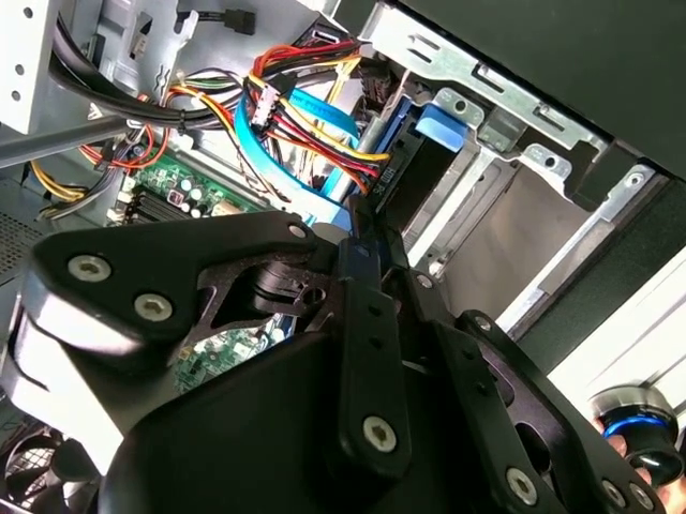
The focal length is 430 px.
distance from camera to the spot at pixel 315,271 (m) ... 0.113
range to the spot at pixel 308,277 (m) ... 0.113
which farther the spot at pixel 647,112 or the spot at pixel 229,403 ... spot at pixel 647,112
